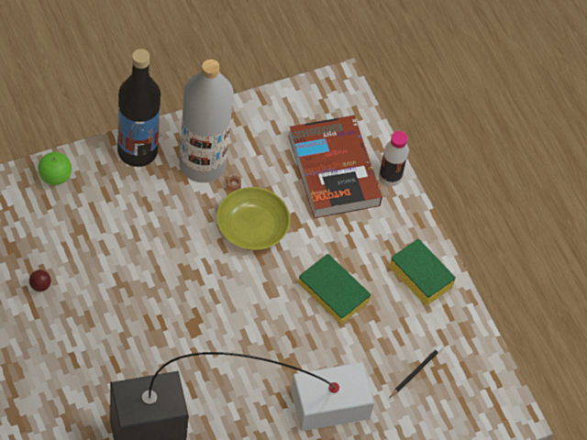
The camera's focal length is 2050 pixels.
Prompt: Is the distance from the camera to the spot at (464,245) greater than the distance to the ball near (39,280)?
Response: yes

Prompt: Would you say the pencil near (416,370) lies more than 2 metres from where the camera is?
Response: yes

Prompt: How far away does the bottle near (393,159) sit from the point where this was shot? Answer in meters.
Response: 3.77 metres

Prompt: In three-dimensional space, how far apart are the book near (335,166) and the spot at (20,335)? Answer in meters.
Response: 0.67 metres

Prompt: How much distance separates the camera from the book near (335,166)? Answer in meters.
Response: 3.82 metres

